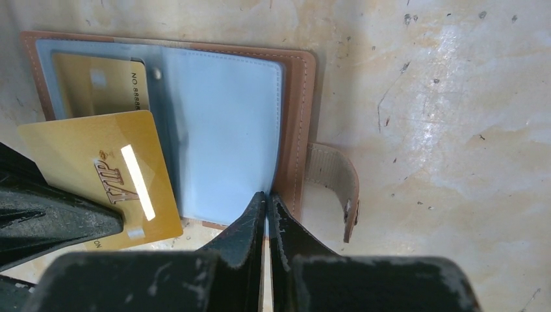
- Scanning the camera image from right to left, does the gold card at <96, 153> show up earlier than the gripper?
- No.
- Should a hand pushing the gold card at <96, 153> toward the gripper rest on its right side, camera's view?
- No.
